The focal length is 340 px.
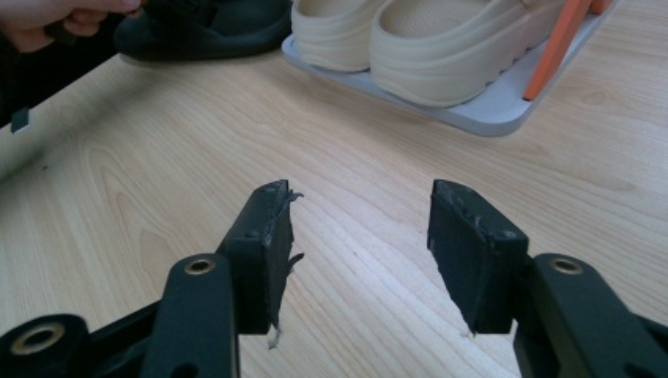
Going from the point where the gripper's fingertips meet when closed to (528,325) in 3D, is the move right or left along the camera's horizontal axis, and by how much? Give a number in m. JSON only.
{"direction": "right", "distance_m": 0.031}

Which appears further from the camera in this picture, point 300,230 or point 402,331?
point 300,230

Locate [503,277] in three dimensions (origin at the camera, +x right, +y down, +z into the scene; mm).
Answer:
(36, 19, 72)

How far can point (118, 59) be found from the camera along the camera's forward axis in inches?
17.93

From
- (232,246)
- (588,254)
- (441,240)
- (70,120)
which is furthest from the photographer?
(70,120)

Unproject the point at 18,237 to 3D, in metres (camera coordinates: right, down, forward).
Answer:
(-0.273, 0.042, 0.295)

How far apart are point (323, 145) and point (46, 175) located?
0.945ft

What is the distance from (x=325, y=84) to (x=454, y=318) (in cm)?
22.3

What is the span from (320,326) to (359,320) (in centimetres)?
2.2

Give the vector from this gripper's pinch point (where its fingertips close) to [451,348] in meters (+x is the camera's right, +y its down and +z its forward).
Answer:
(0.049, 0.071, 0.053)

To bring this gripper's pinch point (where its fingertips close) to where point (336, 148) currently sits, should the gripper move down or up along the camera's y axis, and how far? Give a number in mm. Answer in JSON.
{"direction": "up", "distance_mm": 37}

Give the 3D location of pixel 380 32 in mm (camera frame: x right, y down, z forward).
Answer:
(31, -102, 223)

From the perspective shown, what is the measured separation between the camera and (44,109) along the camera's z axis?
0.422 meters

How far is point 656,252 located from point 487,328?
15.4cm

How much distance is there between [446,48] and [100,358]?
0.217 metres

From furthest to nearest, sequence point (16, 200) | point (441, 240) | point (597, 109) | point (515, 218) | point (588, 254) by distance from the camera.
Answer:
point (16, 200) → point (597, 109) → point (515, 218) → point (588, 254) → point (441, 240)

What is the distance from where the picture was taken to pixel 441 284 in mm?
184

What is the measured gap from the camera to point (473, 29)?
20.6cm

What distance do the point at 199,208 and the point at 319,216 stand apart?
3.85 inches

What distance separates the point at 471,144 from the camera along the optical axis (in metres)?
0.233

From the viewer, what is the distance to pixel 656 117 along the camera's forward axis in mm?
210

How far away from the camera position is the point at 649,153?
0.648 feet

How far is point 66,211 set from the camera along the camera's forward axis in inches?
11.74

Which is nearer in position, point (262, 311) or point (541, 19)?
point (262, 311)

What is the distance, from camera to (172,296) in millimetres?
60

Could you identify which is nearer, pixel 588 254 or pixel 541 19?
pixel 588 254

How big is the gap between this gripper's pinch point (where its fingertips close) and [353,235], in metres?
0.105
